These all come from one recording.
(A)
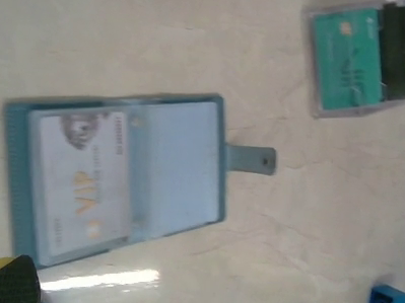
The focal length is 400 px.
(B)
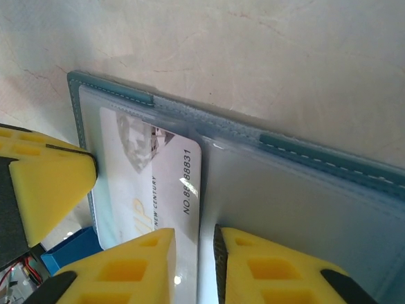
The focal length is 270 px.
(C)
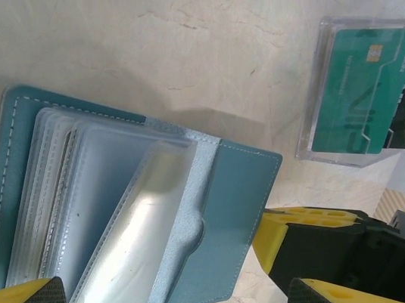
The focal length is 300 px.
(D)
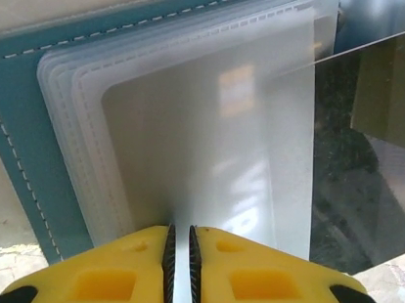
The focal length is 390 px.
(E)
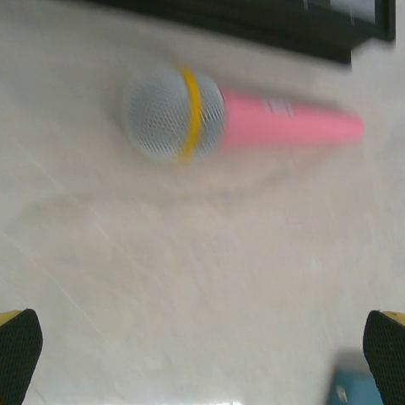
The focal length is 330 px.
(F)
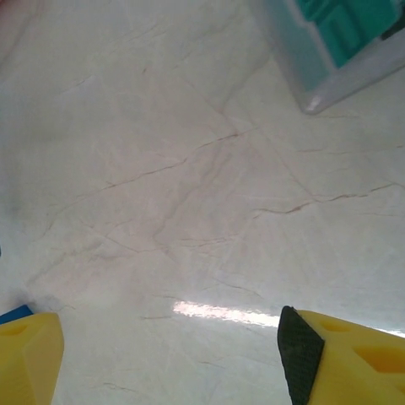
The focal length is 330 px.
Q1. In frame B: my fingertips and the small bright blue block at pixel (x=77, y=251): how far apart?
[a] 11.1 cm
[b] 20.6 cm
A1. [a] 11.1 cm

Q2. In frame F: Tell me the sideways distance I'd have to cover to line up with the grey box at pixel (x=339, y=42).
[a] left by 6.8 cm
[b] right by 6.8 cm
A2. [b] right by 6.8 cm

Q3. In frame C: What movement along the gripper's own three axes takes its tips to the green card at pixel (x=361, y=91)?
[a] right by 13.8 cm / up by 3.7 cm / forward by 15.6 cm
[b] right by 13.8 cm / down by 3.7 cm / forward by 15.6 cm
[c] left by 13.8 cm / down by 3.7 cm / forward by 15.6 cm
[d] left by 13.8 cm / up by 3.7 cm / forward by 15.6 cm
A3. [a] right by 13.8 cm / up by 3.7 cm / forward by 15.6 cm

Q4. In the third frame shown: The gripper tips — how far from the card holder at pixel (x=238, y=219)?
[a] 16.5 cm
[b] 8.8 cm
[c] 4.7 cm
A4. [b] 8.8 cm

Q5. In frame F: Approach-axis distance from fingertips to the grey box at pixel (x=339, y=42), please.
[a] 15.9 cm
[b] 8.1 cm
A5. [b] 8.1 cm

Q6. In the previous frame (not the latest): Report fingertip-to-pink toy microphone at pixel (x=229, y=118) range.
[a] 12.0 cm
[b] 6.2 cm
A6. [a] 12.0 cm

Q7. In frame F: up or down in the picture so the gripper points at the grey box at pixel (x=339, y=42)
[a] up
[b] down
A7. [a] up

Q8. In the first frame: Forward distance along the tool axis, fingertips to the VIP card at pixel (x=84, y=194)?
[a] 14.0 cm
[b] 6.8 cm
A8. [a] 14.0 cm

